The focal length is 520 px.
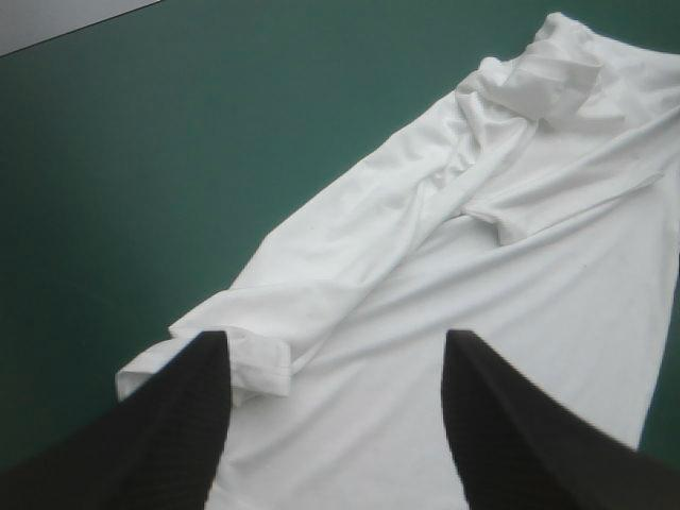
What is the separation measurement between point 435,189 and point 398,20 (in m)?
0.209

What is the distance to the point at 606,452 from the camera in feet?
0.235

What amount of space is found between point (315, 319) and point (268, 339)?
41mm

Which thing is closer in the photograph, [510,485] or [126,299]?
[510,485]

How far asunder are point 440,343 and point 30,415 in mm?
320

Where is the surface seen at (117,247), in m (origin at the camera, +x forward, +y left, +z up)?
(0.448, 0.185, -0.015)

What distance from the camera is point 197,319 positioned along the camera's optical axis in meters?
0.419

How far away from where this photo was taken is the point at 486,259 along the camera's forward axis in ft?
1.569

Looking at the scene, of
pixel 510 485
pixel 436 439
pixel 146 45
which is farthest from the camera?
pixel 146 45

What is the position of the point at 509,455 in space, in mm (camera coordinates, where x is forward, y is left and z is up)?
(81, -27, -35)

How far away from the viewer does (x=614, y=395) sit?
1.454 ft

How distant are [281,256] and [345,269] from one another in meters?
0.058

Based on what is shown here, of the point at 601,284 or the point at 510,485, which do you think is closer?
the point at 510,485

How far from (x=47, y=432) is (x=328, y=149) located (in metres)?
0.328

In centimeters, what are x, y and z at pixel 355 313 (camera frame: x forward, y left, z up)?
(44.4, -1.7, -7.2)

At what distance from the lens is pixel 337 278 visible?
1.488 ft

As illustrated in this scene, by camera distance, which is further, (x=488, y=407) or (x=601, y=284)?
(x=601, y=284)

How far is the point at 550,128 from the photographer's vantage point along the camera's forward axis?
21.25 inches

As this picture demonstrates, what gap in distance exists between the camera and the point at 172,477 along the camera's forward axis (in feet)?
0.272

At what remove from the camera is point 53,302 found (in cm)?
42.4

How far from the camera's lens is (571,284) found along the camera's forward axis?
1.570 ft

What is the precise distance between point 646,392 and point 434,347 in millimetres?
184

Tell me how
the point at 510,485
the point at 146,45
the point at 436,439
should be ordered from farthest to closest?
the point at 146,45 → the point at 436,439 → the point at 510,485
